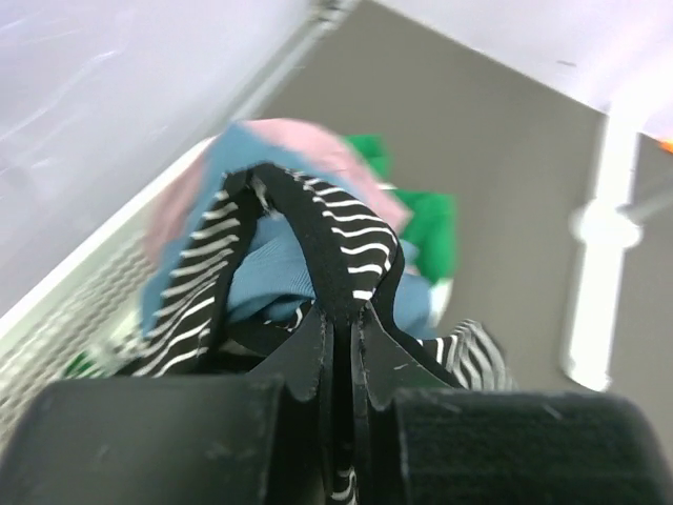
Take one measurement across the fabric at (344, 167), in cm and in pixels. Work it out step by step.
True span ≈ 13.0 cm
Edge pixels: (275, 119), (408, 212)
Span in the image = sqrt((408 - 275)^2 + (212 - 119)^2) = 162 px
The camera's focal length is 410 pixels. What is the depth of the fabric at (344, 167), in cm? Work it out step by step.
Distance = focal length * true span / span in the image = 410 * 13.0 / 162 = 32.9 cm
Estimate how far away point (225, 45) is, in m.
0.474
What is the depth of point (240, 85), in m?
0.543
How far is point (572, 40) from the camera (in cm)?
49.4
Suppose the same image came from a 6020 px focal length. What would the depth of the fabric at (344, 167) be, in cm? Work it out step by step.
Distance = focal length * true span / span in the image = 6020 * 13.0 / 162 = 483.1 cm
